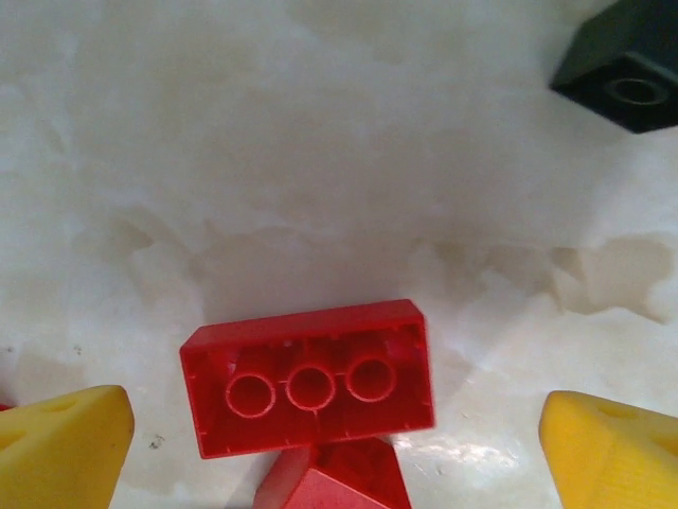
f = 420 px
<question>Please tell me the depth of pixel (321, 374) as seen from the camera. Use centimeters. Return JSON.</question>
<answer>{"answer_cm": 11}</answer>
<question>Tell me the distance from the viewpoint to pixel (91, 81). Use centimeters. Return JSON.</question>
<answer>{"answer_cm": 12}</answer>
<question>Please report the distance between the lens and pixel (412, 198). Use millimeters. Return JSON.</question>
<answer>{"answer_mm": 125}</answer>
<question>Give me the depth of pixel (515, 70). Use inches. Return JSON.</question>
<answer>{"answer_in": 5}</answer>
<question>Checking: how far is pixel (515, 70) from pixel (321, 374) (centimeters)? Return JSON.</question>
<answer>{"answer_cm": 10}</answer>
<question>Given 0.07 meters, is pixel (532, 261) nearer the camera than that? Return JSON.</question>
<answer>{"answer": false}</answer>
